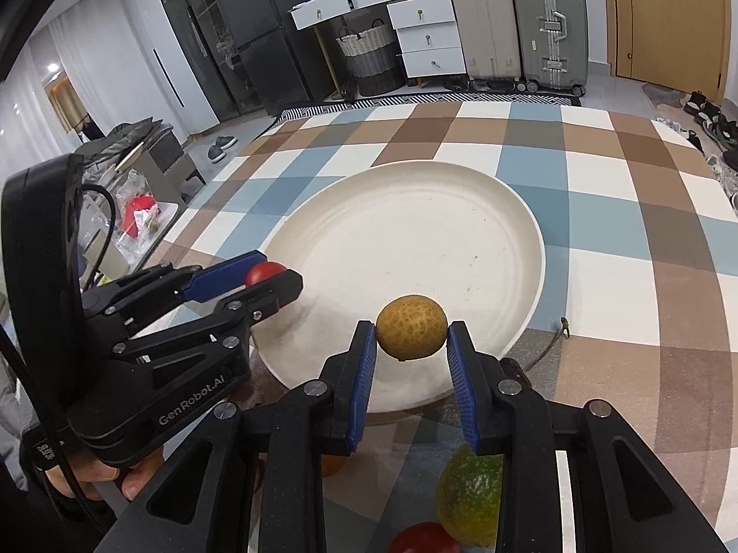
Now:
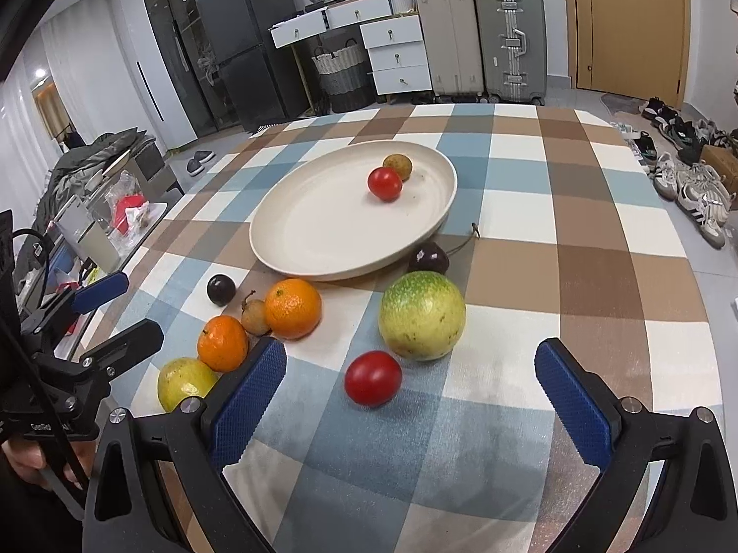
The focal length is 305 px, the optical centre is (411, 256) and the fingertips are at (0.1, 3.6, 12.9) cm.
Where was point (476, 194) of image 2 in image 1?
[560, 256]
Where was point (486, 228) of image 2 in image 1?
[576, 318]
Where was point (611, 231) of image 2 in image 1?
[714, 321]
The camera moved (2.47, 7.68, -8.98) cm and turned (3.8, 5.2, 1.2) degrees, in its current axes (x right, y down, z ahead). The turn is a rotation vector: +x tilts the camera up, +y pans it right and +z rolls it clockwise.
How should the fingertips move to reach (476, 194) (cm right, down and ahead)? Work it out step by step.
Match in image 1: (560, 256)
Lens distortion: small
Corrected for the turn = (560, 256) rotated by (-3.8, -5.2, -1.2) degrees = (527, 273)
Shift in y = 273 - 194 = 79 px
Pixels from centre = 273 - 256 = 17 px
Depth = (focal length × move down - pixels from centre × move ahead) / shift = (305 × 7.68 - 17 × (-8.98)) / 79 = (2342.4 - (-152.66)) / 79 = 2495.06 / 79 = 31.6 cm
Right of the camera ≈ 6.9 cm
Down from the camera ≈ -6.6 cm
Offset = (right, down, depth) - fingertips = (6.9, -6.6, 31.6) - (0.1, 3.6, 12.9) = (6.8, -10.2, 18.7) cm
Between the fingers? no
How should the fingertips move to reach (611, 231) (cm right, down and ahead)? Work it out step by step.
Match in image 1: (714, 321)
Lens distortion: too large to triangulate
Estimated depth ≈ 24.5 cm
Right of the camera ≈ 19.2 cm
Down from the camera ≈ -2.4 cm
Offset = (right, down, depth) - fingertips = (19.2, -2.4, 24.5) - (0.1, 3.6, 12.9) = (19.1, -6.0, 11.6) cm
Between the fingers? no
